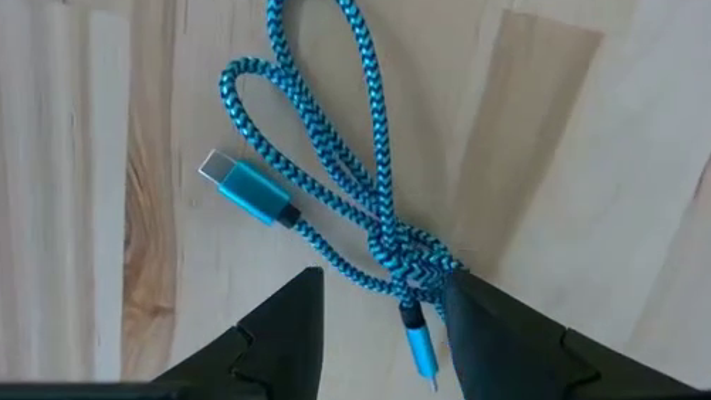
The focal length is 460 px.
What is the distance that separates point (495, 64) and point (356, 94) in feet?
0.13

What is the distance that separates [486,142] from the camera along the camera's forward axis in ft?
0.45

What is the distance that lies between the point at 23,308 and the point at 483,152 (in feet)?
0.47

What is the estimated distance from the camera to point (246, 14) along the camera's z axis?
11.6cm

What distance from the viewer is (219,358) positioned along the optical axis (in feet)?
0.21

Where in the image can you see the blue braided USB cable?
[327, 169]

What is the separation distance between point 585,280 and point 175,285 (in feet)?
0.45

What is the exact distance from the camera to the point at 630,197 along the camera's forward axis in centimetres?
15.4

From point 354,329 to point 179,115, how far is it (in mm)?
85

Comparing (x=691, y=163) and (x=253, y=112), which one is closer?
(x=253, y=112)

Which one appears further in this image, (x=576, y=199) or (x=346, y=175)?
(x=576, y=199)

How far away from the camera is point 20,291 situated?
0.413 feet

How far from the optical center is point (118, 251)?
0.13 metres

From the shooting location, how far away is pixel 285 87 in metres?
0.12

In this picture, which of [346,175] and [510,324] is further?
[346,175]

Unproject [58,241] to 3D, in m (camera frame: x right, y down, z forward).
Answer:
(-0.082, 0.012, 0.124)

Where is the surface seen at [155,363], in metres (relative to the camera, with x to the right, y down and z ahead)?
(-0.063, 0.052, 0.140)

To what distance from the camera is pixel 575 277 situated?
0.16 metres
